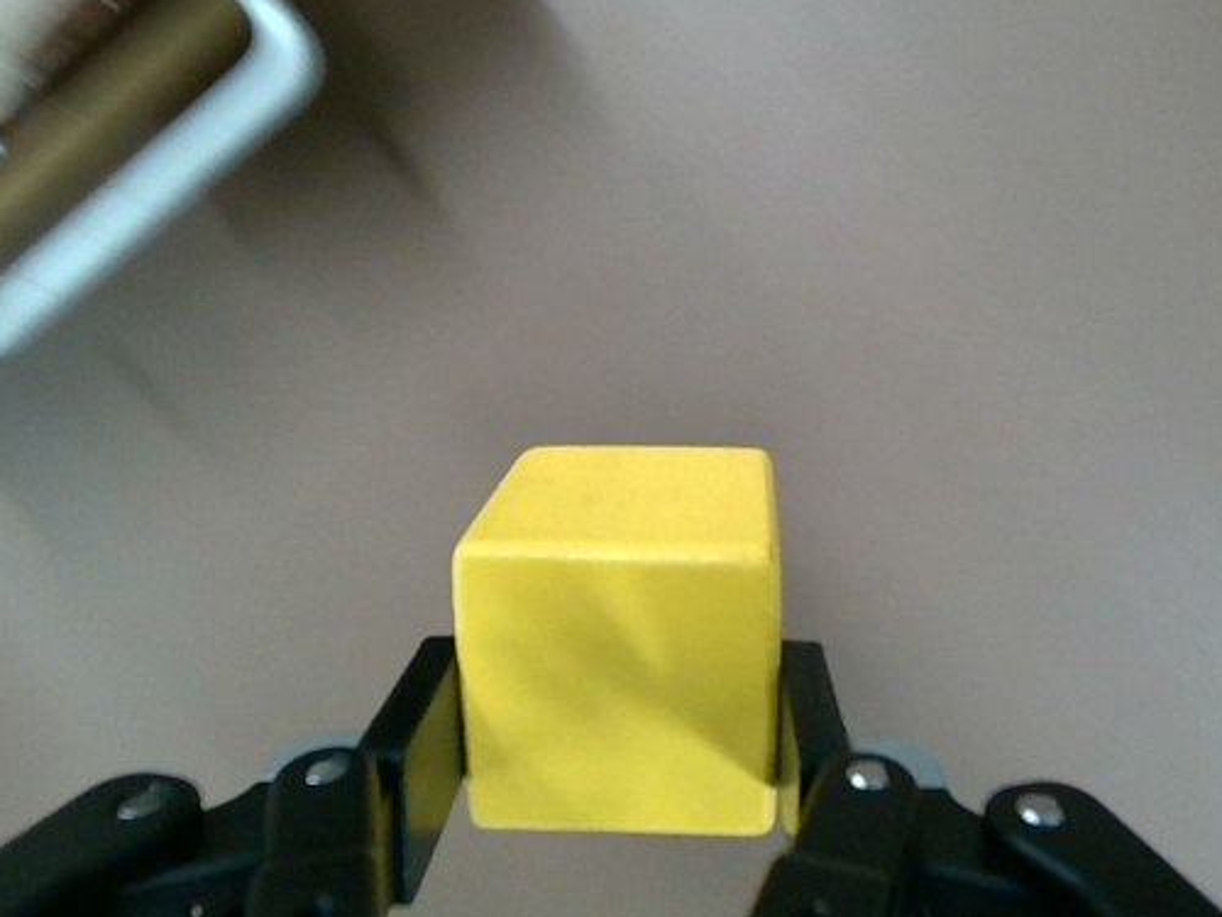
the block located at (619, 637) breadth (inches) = 1.9
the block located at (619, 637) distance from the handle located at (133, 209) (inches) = 9.6
